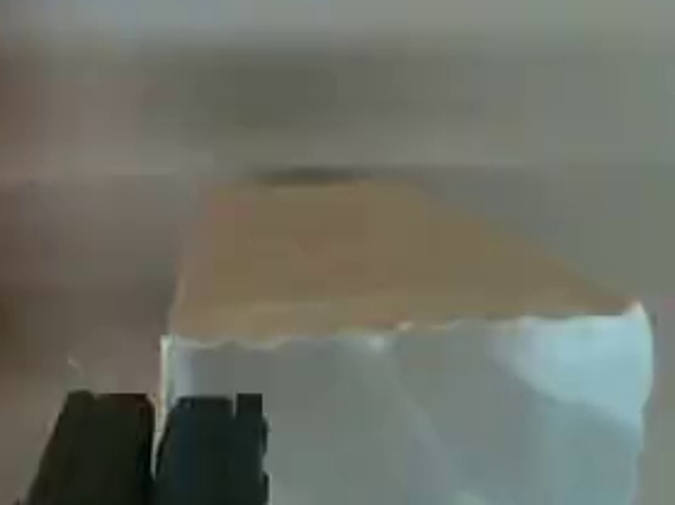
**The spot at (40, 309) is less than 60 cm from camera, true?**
yes

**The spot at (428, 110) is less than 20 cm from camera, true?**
no

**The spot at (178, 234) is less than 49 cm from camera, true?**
yes

